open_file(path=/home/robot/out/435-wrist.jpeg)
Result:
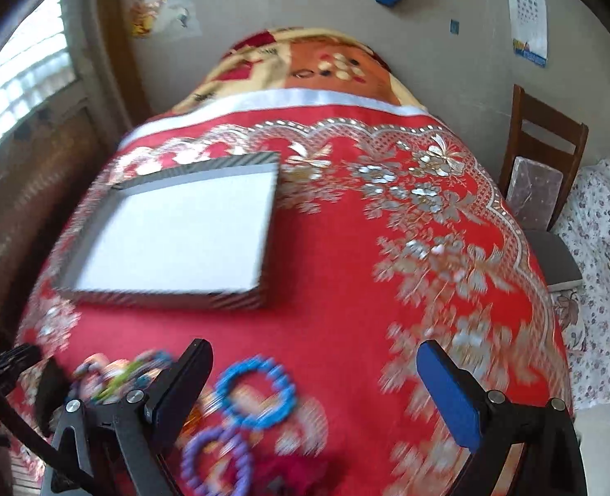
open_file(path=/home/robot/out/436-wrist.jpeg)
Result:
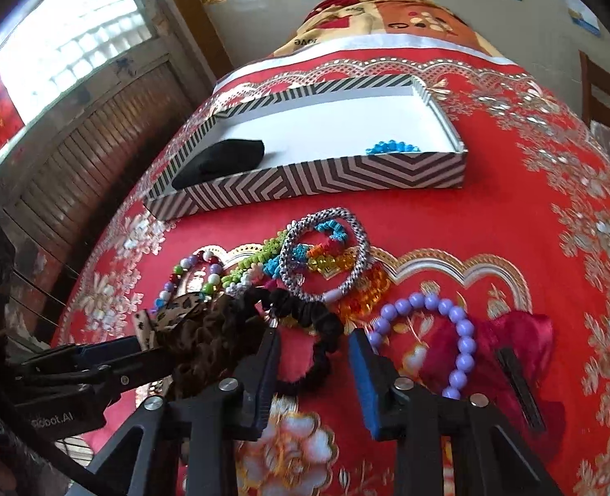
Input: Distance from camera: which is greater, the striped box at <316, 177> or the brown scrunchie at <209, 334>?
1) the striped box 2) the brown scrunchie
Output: 1
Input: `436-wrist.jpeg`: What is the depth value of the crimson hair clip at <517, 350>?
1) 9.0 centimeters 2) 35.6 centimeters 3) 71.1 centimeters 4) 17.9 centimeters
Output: 1
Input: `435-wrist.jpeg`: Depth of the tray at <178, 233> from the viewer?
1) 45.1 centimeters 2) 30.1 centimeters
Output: 2
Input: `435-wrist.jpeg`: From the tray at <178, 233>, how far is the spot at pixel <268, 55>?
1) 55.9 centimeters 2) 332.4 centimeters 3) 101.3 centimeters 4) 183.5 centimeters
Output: 1
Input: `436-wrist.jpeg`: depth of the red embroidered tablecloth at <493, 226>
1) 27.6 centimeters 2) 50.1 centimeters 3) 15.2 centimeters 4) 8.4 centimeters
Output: 3
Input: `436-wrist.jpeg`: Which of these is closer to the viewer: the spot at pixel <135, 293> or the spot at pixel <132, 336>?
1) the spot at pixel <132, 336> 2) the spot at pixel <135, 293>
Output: 1
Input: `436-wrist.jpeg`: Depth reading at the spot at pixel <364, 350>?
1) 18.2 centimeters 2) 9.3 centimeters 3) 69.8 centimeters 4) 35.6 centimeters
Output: 2
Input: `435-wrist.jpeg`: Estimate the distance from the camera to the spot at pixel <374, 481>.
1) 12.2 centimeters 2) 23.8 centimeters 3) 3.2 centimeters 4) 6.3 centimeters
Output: 1
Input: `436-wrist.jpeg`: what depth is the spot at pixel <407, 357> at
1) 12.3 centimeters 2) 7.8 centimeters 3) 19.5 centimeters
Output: 1
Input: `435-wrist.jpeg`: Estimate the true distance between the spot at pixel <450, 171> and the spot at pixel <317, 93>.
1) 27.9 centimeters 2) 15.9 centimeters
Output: 1
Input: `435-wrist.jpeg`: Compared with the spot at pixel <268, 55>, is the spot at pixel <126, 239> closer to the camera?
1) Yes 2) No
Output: 1
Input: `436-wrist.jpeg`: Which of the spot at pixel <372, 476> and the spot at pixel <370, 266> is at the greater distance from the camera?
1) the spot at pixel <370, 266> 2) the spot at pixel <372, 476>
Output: 1
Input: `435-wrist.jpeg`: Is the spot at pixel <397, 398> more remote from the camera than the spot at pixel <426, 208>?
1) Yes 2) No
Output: 2
